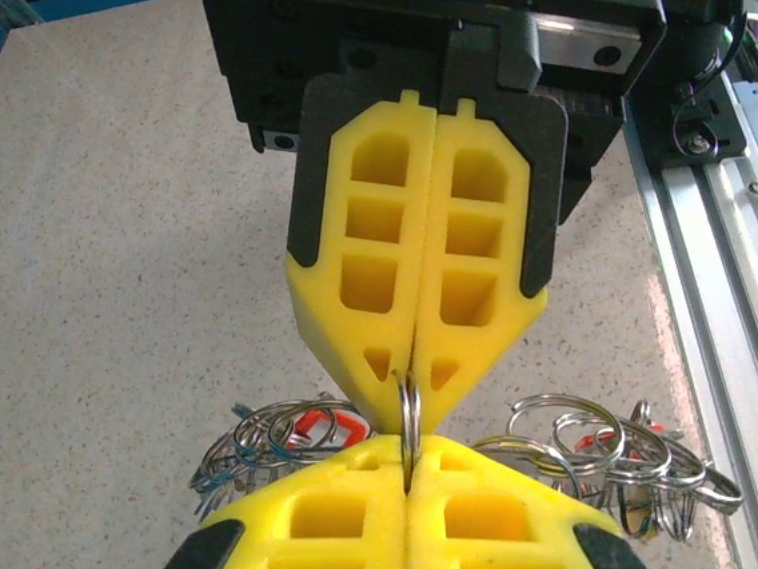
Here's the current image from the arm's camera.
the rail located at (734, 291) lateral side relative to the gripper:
right
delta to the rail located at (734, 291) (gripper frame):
8.6 inches right, 3.7 inches down and 9.5 inches forward
